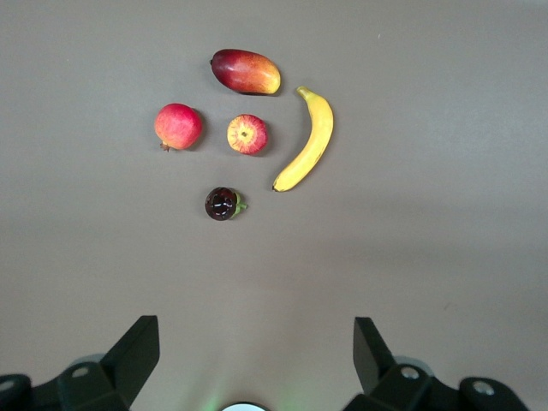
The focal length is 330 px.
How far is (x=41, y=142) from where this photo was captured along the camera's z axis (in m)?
0.644

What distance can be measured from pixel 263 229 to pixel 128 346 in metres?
0.530

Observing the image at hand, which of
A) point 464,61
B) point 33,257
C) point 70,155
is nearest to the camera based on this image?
point 464,61

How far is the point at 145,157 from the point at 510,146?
67.8cm

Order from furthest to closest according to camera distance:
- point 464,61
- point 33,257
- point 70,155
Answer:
point 33,257, point 70,155, point 464,61

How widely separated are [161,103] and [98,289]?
16.03 inches

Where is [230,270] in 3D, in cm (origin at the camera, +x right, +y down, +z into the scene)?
(-9.3, 12.3, 66.9)

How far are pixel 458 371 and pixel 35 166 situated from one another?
950 mm

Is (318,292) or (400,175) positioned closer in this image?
(400,175)

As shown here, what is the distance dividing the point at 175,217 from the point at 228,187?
0.124 meters

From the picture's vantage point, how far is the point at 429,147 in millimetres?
605

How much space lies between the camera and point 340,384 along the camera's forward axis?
2.290 ft

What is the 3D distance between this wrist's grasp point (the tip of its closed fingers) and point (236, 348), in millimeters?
587

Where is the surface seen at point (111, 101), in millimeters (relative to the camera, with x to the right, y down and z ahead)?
(-312, -204, 623)

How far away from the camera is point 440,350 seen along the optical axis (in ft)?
2.200

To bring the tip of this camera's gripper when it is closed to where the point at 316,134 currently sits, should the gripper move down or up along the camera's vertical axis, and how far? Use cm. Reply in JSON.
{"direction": "up", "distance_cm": 19.2}

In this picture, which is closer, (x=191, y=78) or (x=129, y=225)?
(x=191, y=78)

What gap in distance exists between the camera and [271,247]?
65.6 cm

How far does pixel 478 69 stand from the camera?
57.6cm

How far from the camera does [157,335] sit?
0.504ft

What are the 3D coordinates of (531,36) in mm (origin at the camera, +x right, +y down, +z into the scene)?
(434, -294, 562)

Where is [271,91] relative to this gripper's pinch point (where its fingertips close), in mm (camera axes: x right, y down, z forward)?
(0, -267, 410)

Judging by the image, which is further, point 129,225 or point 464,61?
point 129,225

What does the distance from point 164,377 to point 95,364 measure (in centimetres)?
71.4

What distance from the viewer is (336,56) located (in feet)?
1.925

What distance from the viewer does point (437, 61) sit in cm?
57.8

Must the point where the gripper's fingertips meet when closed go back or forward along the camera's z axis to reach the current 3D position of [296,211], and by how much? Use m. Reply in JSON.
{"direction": "forward", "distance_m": 0.477}
